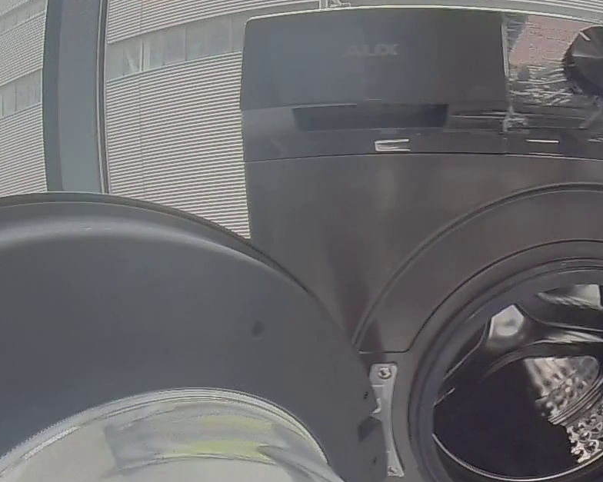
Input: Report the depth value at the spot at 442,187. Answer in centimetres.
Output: Its depth is about 30.5 cm.
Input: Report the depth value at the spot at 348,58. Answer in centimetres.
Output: Its depth is about 30.9 cm.
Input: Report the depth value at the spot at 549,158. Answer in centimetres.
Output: Its depth is about 27.8 cm.
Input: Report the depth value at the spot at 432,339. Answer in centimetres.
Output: Its depth is about 33.1 cm.
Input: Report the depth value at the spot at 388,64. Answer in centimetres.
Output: Its depth is about 30.0 cm.
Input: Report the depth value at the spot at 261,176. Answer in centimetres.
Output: Its depth is about 34.2 cm.
